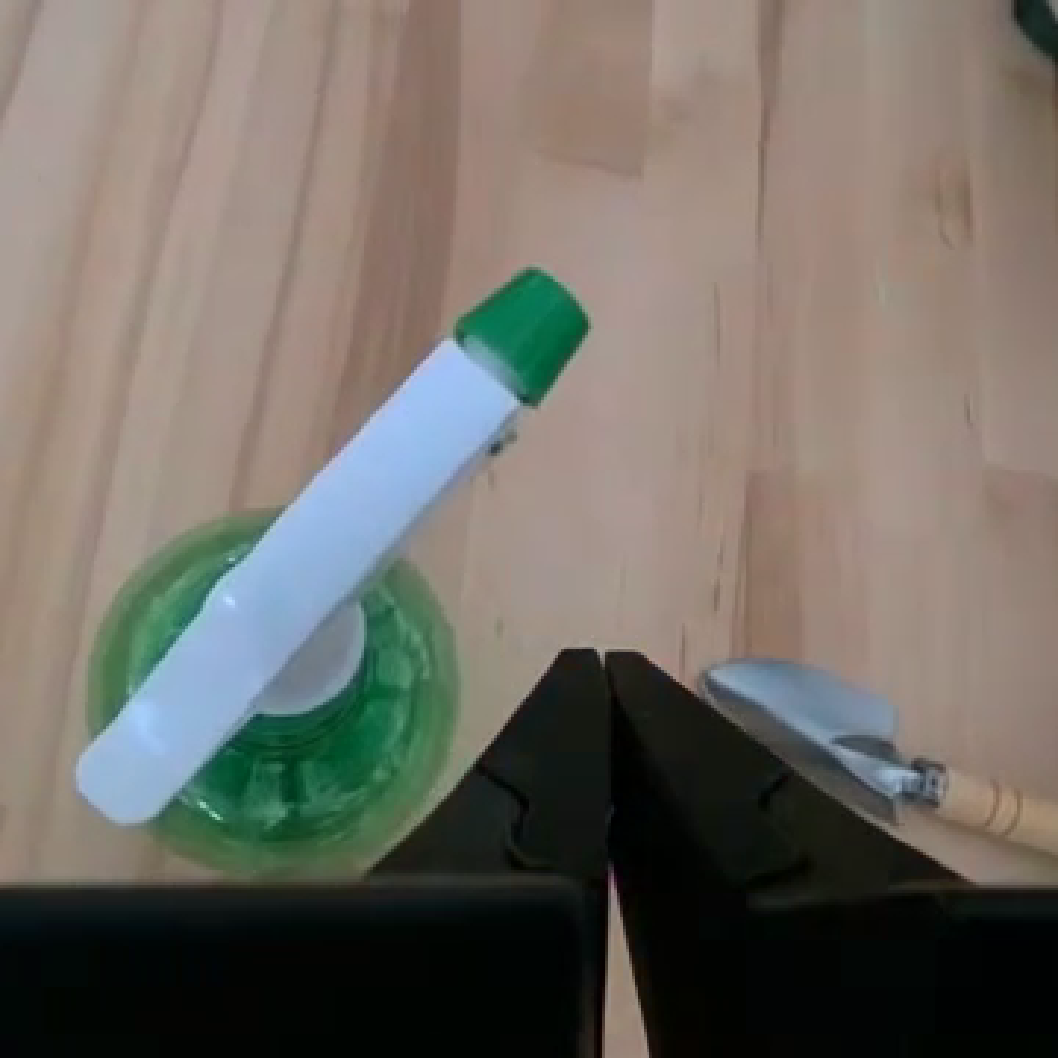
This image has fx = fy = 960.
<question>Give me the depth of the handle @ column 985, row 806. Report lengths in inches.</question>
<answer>Somewhere near 11.6 in.</answer>
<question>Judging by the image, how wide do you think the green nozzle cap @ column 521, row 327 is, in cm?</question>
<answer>My estimate is 1.4 cm.</answer>
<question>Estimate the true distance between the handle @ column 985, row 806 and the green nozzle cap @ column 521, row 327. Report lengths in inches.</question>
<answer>Straight line: 9.7 in.</answer>
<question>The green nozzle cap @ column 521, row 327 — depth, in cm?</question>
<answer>About 12.9 cm from the camera.</answer>
